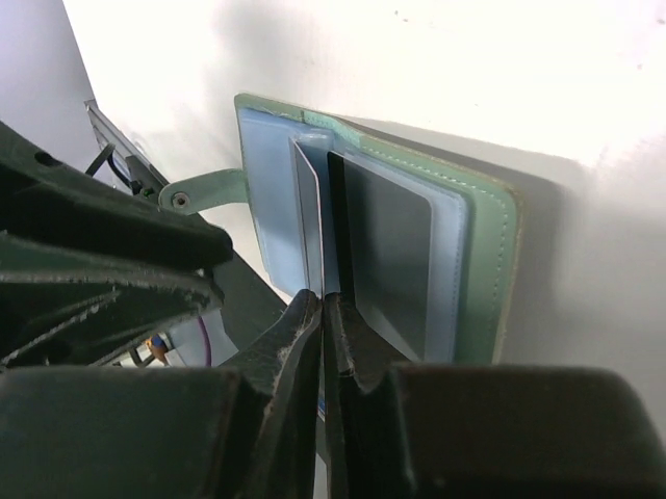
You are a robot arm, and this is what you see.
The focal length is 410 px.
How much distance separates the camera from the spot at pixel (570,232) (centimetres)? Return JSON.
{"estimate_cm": 9.6}

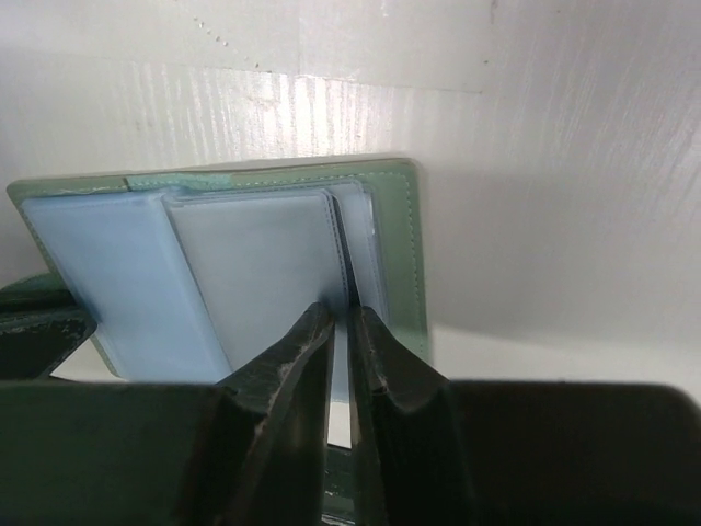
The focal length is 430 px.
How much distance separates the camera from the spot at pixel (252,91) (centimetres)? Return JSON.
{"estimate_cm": 12.5}

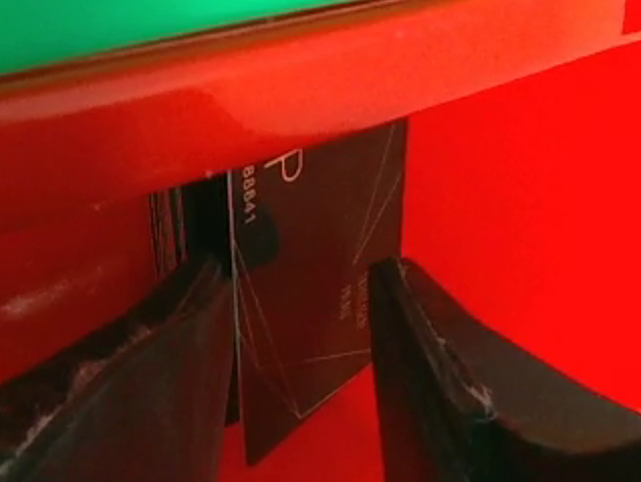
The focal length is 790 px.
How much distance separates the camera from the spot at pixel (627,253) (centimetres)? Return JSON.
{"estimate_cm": 13.2}

